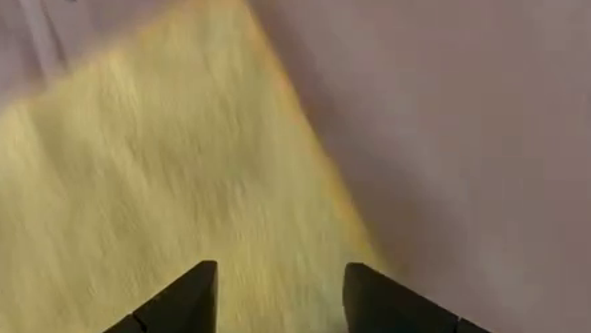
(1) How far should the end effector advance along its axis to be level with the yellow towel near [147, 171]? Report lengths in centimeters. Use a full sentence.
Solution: Along the tool axis, the yellow towel sits beyond the tool tip by 6.7 centimetres.
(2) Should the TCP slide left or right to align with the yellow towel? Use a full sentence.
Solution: Relative to the gripper, the yellow towel is on the left.
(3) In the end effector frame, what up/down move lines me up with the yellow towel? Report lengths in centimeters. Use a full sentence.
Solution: To line the gripper up with the yellow towel in its own frame, it must move 1.2 centimetres up.
